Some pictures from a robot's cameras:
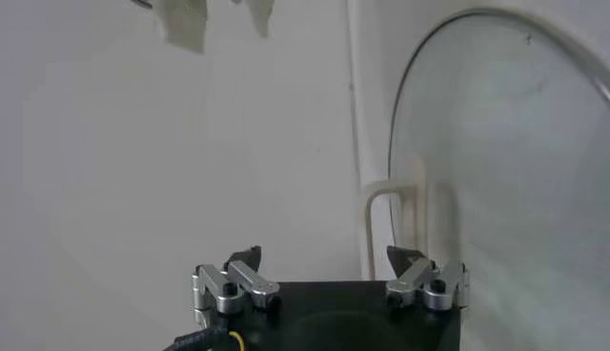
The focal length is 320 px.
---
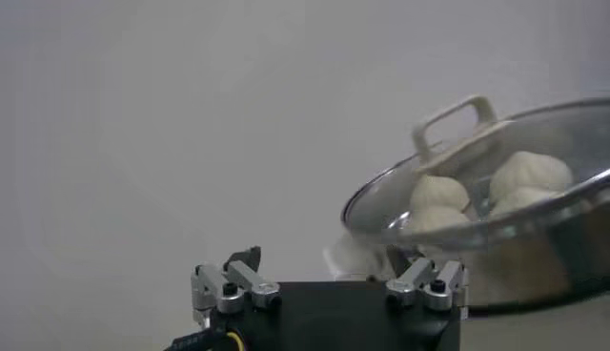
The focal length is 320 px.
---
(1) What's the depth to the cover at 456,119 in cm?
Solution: Maybe 67.0cm.
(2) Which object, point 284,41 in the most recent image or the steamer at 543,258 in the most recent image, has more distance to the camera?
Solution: It's point 284,41 in the most recent image.
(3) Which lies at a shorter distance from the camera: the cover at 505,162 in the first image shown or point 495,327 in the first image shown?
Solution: The cover at 505,162 in the first image shown is nearer.
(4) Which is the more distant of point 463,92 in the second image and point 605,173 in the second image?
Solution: Looks like point 463,92 in the second image.
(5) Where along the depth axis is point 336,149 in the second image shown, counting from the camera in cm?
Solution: Roughly 63.9cm.
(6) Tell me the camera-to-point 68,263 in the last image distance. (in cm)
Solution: Around 57.6cm.
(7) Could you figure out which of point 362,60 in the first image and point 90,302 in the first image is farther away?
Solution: It's point 90,302 in the first image.
